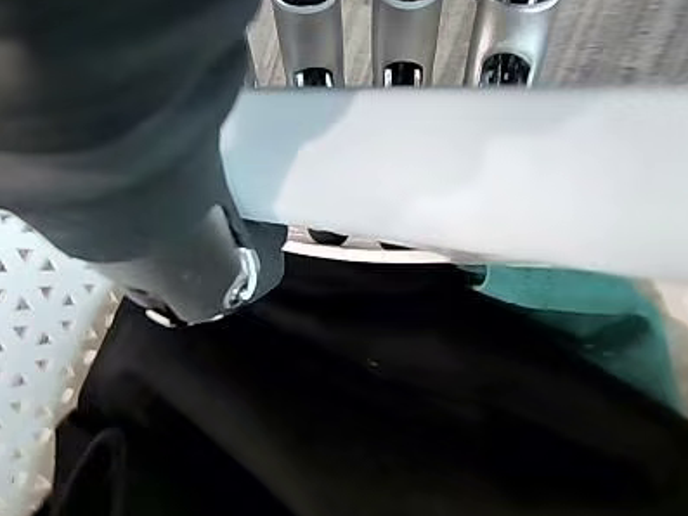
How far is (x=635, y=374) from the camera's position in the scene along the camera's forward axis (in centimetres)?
16.4

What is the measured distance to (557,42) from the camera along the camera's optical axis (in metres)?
0.699

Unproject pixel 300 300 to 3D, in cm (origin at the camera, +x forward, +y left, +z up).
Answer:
(19.4, 1.5, -1.5)

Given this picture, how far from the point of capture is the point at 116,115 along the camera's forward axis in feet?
0.178

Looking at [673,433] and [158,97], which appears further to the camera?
[673,433]

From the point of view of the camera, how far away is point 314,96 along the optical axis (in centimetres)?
8.4

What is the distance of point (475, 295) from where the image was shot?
184 mm

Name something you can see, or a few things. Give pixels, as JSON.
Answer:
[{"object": "teal cloth", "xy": [590, 303]}]

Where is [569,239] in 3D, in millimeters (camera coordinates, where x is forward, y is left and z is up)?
(73, -30, 3)

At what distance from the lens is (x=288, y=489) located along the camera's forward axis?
17.5 centimetres

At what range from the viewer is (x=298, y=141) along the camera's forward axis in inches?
3.36

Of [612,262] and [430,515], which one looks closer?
[612,262]

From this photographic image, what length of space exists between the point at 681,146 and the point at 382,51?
9.2cm

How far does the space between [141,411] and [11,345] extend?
0.157ft

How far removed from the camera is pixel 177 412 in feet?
0.639

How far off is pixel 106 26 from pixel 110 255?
41 mm

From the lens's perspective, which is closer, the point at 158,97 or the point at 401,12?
the point at 158,97
